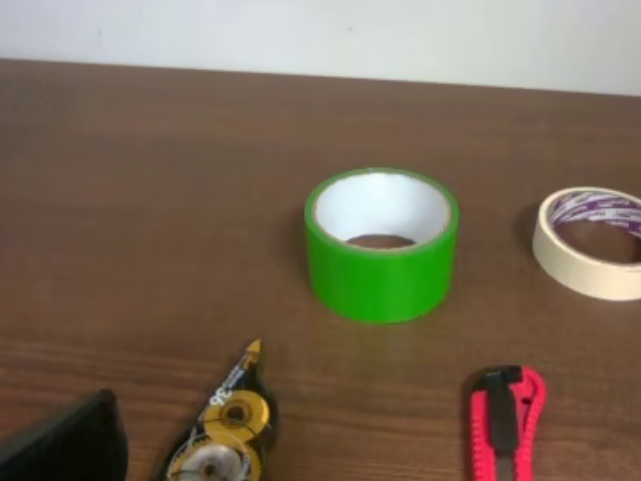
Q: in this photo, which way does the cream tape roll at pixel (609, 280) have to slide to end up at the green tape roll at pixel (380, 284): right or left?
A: Left.
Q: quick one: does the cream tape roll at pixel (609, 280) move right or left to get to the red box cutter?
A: Left.
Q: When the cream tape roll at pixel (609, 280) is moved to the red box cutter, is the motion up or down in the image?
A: Down.
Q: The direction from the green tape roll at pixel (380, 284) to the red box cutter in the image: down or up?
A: Down.
